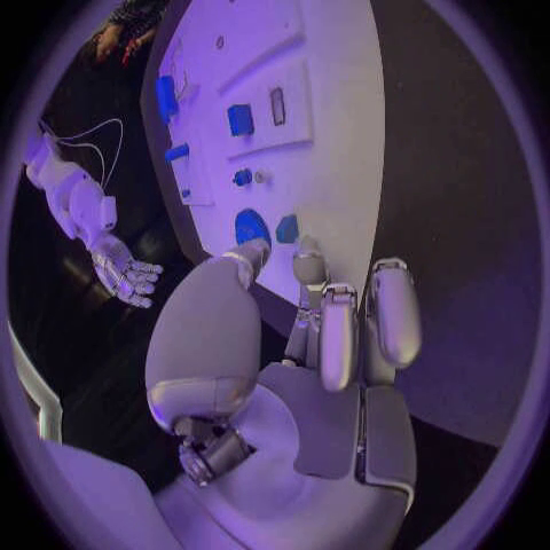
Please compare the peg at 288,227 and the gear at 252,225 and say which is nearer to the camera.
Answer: peg
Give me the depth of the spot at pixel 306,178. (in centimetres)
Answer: 12.2
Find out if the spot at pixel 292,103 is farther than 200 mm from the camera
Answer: No
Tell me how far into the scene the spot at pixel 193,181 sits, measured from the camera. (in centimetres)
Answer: 23.6
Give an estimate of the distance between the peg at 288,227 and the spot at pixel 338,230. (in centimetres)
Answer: 4.6
